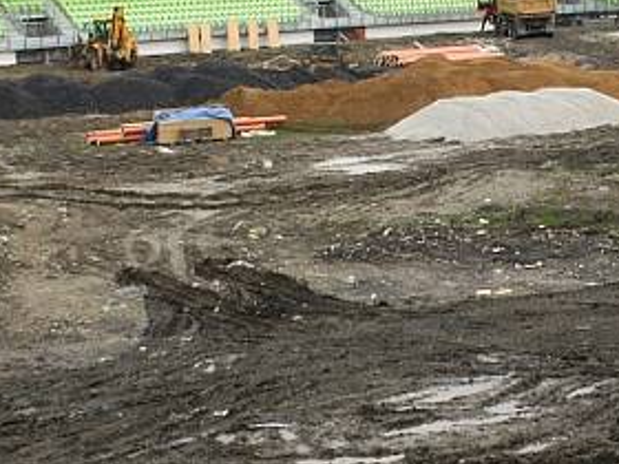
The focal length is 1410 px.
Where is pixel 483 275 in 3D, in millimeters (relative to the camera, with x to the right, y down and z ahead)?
(2300, 576, 18670)

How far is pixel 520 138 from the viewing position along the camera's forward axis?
28.0 metres

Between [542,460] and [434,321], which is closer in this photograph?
[542,460]

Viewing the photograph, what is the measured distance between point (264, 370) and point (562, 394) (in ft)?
10.6

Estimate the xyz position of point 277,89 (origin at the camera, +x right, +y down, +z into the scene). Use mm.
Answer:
(-770, -3525, 35207)

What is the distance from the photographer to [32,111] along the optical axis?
3381 cm

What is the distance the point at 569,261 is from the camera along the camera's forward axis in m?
19.1

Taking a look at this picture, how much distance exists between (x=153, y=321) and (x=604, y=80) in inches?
735

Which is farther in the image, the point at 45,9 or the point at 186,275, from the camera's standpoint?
the point at 45,9

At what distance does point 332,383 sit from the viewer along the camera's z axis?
1467 centimetres

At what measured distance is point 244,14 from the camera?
49.2 metres

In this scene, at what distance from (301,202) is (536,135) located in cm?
695

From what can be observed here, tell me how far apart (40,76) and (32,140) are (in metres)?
8.10

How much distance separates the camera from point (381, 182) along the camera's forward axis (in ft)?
79.2

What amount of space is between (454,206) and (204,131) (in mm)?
8909

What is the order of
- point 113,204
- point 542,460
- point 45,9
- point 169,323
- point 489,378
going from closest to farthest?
point 542,460, point 489,378, point 169,323, point 113,204, point 45,9

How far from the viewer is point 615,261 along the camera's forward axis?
19015 millimetres

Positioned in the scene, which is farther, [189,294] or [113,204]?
[113,204]

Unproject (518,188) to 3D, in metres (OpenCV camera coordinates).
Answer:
(3.33, -0.69, 22.40)

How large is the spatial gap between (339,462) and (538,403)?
2.34 metres

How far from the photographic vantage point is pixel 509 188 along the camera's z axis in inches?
883

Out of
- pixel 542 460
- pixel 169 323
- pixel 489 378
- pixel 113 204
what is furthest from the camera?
pixel 113 204

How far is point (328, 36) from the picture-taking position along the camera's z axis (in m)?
49.7
